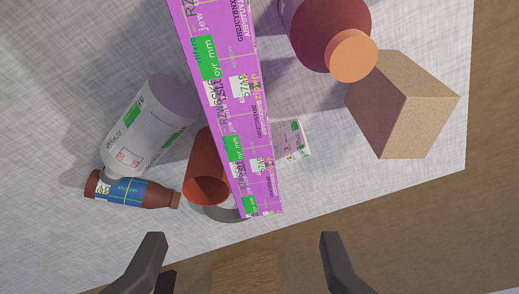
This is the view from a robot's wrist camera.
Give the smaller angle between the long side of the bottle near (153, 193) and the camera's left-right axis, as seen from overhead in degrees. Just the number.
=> 23
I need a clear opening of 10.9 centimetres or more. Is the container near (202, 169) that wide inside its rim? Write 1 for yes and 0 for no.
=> 0
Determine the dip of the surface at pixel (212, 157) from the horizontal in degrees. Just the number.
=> 89
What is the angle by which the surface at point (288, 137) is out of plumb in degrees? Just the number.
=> 0
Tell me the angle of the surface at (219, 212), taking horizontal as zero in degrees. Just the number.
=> 90
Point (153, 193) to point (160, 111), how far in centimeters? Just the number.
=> 18.9
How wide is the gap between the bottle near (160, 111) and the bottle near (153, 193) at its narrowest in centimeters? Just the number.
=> 1.3
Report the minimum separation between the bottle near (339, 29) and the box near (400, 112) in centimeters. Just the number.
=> 5.9
